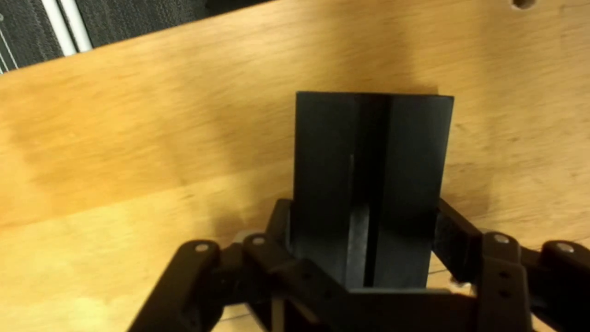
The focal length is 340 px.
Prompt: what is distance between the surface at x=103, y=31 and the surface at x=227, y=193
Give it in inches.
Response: Roughly 40.3 inches

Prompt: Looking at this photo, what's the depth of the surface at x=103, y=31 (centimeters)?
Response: Roughly 95.4 centimeters

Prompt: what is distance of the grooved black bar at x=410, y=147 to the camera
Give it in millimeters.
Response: Roughly 136 millimeters

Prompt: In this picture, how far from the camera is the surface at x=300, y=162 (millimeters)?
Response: Roughly 142 millimeters

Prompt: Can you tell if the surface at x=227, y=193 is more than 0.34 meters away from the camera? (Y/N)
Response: N

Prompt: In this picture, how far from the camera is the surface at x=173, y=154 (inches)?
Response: Roughly 6.1 inches

